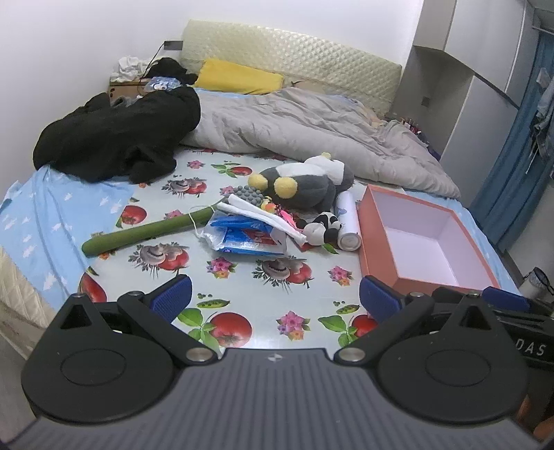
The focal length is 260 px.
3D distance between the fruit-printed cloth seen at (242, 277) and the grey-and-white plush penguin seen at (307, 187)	26.0 centimetres.
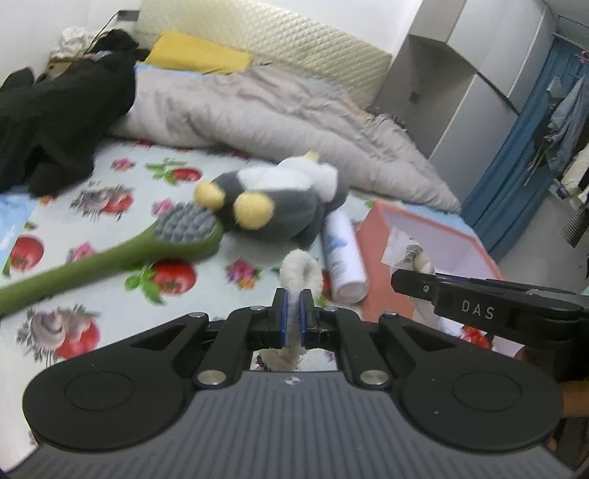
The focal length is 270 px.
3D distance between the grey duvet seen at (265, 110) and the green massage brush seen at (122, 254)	56.7 centimetres.
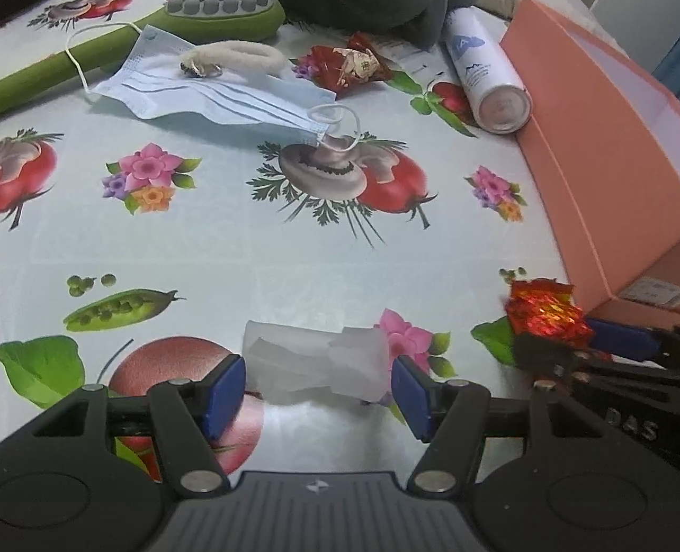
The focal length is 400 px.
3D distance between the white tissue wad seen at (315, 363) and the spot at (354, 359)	1.6 centimetres.
